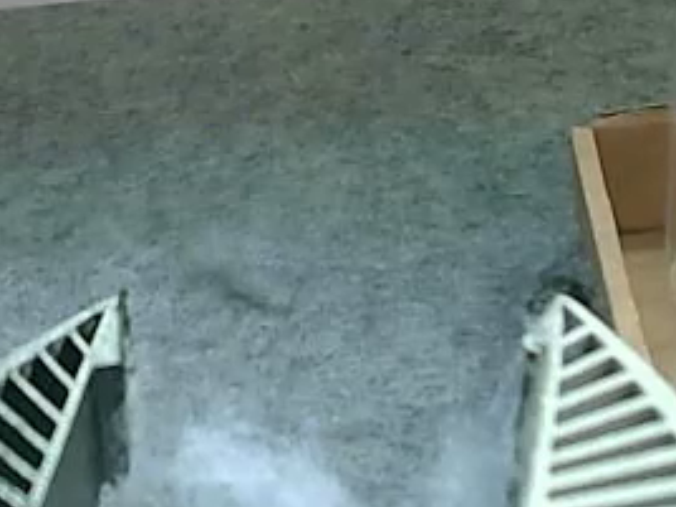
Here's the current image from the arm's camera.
[request] the camera and the spot at pixel (286, 187) less than 10 in apart? Return JSON.
[reply] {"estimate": false}
[request] Less than 7 in between the lens and the spot at pixel (213, 440)? Return JSON.
[reply] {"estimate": false}
[request] Do you think the spot at pixel (66, 286) or the spot at pixel (387, 442) is closer to the camera? Return JSON.
[reply] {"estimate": "spot at pixel (387, 442)"}
[request] Range to the spot at pixel (177, 480), in inches? Return JSON.
[reply] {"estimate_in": 11.7}
[request] Estimate how far from the lens the spot at pixel (228, 46) is. [inches] Return JSON.
[reply] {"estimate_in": 17.5}
[request] Guess how far the spot at pixel (508, 384) is from the lens. [inches] Return JSON.
[reply] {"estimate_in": 12.2}
